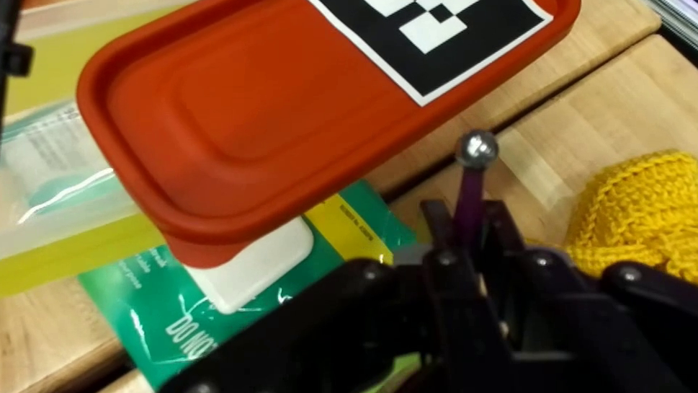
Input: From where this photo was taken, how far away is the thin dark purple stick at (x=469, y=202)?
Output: 16 centimeters.
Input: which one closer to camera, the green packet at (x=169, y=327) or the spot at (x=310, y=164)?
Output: The spot at (x=310, y=164).
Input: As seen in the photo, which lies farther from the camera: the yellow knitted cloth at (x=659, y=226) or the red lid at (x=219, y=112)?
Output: The yellow knitted cloth.
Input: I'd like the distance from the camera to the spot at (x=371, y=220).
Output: 29 centimeters.
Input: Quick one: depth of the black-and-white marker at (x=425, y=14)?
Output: 26 centimeters.
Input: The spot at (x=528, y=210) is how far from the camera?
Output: 35 centimeters.
